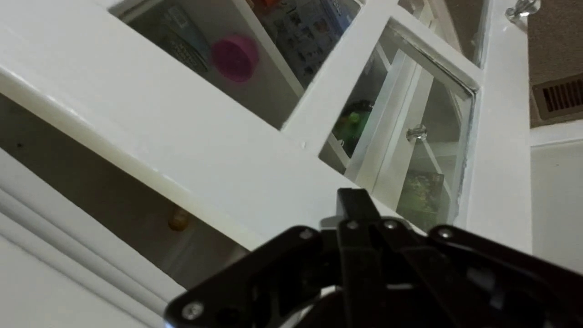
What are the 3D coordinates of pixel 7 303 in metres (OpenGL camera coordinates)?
(-0.150, -0.072, -0.175)

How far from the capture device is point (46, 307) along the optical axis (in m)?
0.187

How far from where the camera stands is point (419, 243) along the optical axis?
11.3 centimetres

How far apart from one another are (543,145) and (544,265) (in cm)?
119.1

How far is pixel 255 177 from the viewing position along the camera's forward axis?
0.566ft

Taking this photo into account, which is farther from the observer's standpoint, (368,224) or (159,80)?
(159,80)

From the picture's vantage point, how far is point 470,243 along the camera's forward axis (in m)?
0.113

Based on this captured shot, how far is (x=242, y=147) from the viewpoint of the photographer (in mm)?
177

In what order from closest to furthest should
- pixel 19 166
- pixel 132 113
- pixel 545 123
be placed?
pixel 132 113, pixel 19 166, pixel 545 123

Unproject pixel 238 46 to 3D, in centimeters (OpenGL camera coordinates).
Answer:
(-7.2, 15.7, -43.6)

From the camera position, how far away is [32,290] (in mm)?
183

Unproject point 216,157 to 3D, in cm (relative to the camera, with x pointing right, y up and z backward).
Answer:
(-4.0, 0.5, -17.0)

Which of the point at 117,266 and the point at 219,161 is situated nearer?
the point at 219,161

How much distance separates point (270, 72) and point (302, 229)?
1.225 feet

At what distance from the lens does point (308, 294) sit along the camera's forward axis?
12.2 centimetres

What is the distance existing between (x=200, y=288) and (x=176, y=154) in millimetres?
86

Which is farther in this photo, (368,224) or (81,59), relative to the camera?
(81,59)

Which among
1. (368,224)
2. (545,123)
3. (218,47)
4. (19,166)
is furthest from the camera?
(545,123)

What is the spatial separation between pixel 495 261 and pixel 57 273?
0.221 meters

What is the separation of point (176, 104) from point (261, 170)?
5.6 centimetres

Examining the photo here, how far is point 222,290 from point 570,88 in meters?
1.271

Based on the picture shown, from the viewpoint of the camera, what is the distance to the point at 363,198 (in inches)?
6.04

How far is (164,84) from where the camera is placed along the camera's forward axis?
17.6cm
